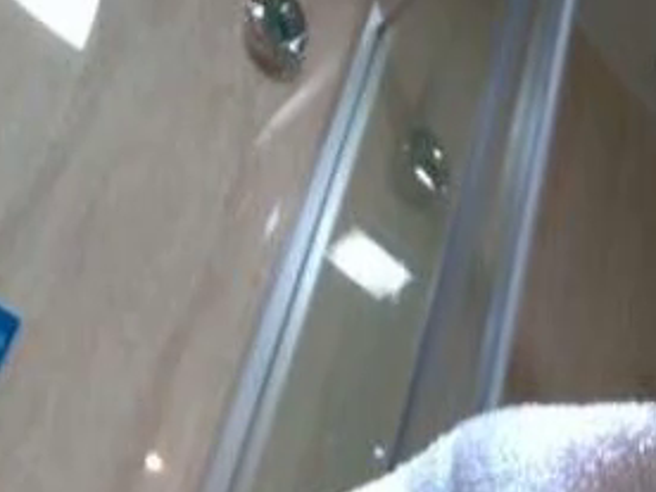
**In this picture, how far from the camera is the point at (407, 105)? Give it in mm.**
~1205 mm.

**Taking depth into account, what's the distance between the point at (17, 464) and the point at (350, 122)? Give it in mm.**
~555 mm.

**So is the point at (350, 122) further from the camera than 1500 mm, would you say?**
No.

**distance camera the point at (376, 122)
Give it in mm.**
~1178 mm.

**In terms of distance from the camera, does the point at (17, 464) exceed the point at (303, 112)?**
No.

